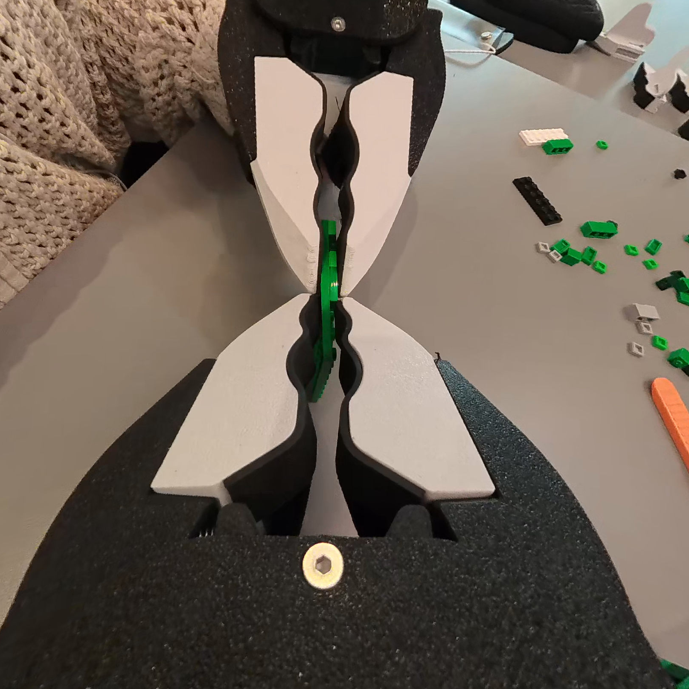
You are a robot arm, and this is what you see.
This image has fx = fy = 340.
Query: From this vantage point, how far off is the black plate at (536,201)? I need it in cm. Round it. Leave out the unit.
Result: 27
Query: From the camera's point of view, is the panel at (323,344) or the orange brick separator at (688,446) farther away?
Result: orange brick separator
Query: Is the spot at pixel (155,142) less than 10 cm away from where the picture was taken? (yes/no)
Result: No.
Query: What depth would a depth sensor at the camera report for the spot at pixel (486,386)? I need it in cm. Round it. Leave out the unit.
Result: 21
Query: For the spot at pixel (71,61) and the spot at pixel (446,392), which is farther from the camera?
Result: spot at pixel (71,61)
